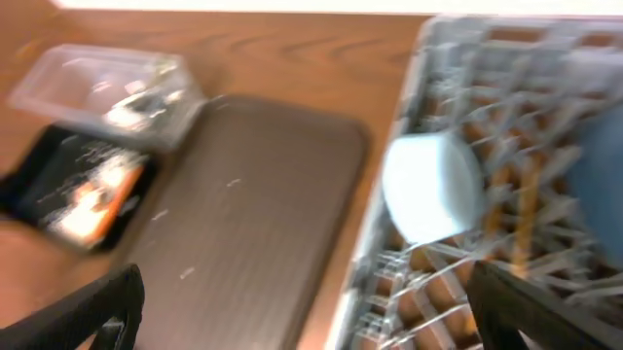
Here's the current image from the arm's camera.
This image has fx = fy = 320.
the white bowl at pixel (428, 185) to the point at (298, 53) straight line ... 38.3 cm.
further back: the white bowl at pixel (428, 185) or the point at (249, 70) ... The point at (249, 70).
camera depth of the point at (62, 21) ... 82.7 cm.
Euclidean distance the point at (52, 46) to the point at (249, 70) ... 59.3 cm.
